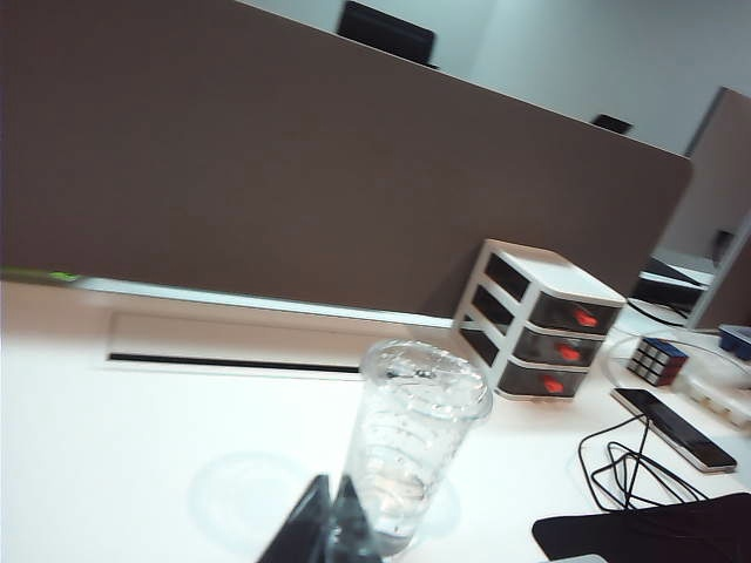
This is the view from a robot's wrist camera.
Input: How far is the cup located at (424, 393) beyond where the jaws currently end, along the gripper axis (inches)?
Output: approx. 8.1 in
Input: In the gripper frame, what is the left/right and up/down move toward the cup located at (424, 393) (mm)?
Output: right by 33 mm; down by 154 mm
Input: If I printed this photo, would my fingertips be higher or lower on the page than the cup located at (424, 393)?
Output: lower
